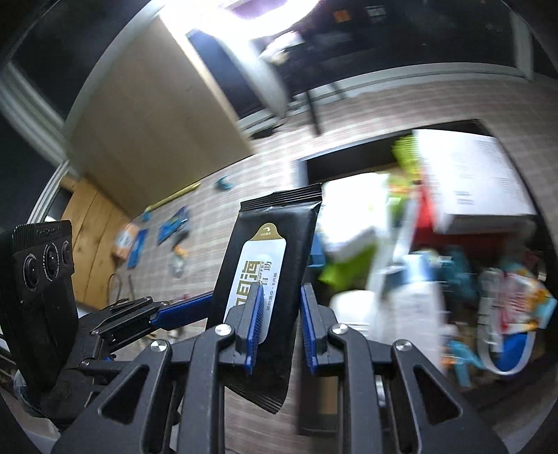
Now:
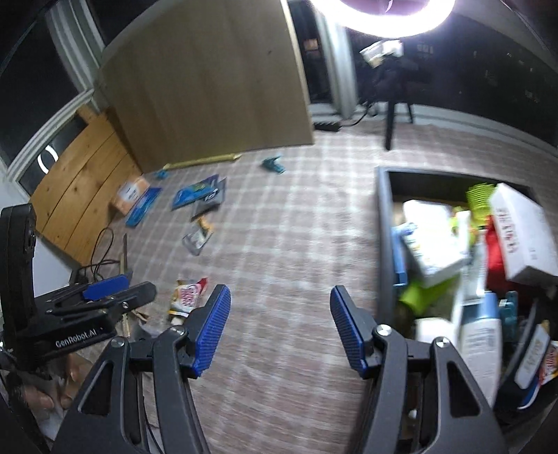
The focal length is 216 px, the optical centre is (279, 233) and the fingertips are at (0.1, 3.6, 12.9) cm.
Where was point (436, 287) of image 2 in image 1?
[356, 260]
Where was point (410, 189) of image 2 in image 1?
[336, 169]
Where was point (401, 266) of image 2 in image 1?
[317, 248]
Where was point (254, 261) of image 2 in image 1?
[217, 272]
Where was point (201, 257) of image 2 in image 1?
[182, 278]
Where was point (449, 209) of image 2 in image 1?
[375, 175]
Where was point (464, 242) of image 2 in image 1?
[384, 206]
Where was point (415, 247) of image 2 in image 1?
[317, 228]
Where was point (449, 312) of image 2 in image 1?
[366, 282]
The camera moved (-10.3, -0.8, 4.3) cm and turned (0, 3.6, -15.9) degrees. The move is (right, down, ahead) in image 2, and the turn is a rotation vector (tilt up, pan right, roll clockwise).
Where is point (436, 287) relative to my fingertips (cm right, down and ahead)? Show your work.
In image 1: (356, 260)
Lens distortion: too large to triangulate
Depth ≈ 16.7 cm
Right of the camera ≈ 15.6 cm
Down from the camera ≈ 5.3 cm
Offset = (right, down, depth) - fingertips = (15.6, 5.3, 16.7) - (0.1, 3.6, 12.9) = (15.5, 1.7, 3.8) cm
Between the fingers? no
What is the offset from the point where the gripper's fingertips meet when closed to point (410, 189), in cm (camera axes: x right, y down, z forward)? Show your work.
In image 1: (336, 169)
Lens distortion: too large to triangulate
Depth ≈ 27.1 cm
Right of the camera ≈ 19.3 cm
Down from the camera ≈ -6.4 cm
Offset = (right, down, depth) - fingertips = (19.3, -6.4, 27.1) - (0.1, 3.6, 12.9) = (19.2, -10.0, 14.2) cm
Between the fingers? no
